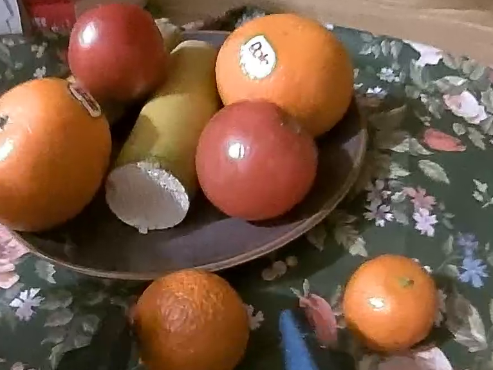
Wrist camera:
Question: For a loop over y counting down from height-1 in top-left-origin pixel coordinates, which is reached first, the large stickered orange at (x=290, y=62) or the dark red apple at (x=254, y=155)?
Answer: the dark red apple

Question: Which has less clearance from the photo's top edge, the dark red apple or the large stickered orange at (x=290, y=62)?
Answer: the large stickered orange

